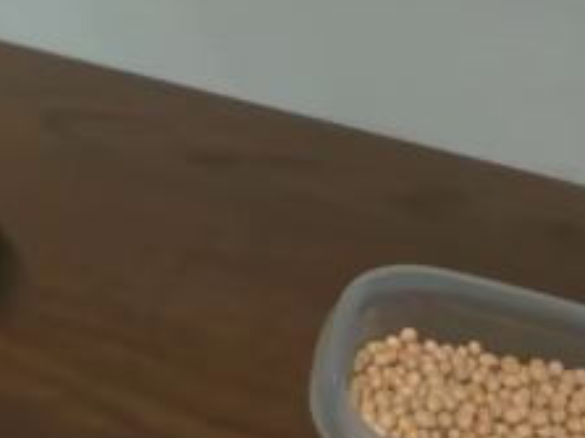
Input: At what distance from the camera does the point at (266,289) appear, in centimeters? Tell me briefly.
Output: Roughly 43.4 centimeters.
Input: Estimate how far from the lens the point at (373,179) is. In centimeters, please. Tell me briefly.
Output: Around 56.4 centimeters.
Input: Compute the depth of the point at (177,360) in camera coordinates. In centimeters, please. Tell me briefly.
Output: Depth: 37.4 centimeters.
Input: Now determine: the point at (114,179) or the point at (22,64), which is farther from the camera? Answer in a sentence.
Output: The point at (22,64) is further away.
Input: So which is further, the point at (392,287) or the point at (240,27)? Tell me briefly.
Output: Farther: the point at (240,27)
Input: Could you tell me how far apart the point at (177,360) and the point at (22,64) really are, in centimeters? Tell me briefly.
Output: Straight line: 33.3 centimeters.
